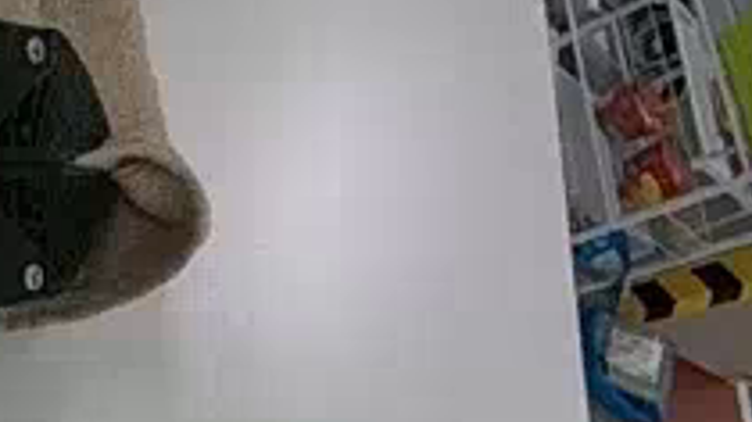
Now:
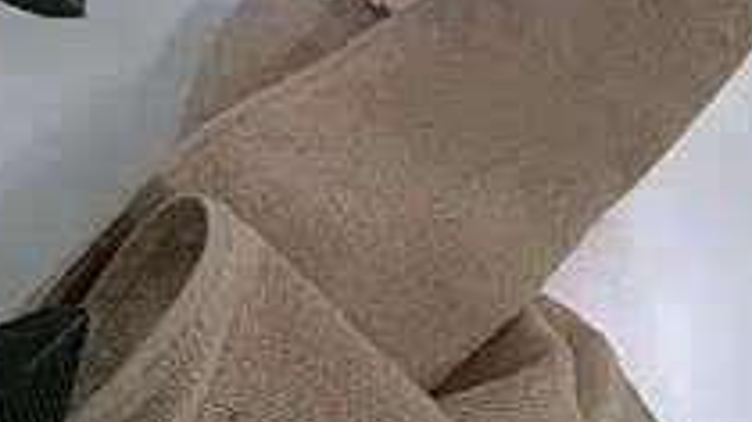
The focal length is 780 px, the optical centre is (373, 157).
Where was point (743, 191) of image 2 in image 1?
out of view
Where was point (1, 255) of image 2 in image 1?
out of view
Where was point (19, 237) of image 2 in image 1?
out of view
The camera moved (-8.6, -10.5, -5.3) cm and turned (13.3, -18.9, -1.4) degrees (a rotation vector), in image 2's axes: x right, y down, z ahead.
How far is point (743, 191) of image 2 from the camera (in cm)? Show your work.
In image 1: out of view, so can't triangulate
Estimated depth ≈ 52.9 cm
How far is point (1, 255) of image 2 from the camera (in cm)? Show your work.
In image 1: out of view, so can't triangulate
Estimated depth ≈ 24.8 cm
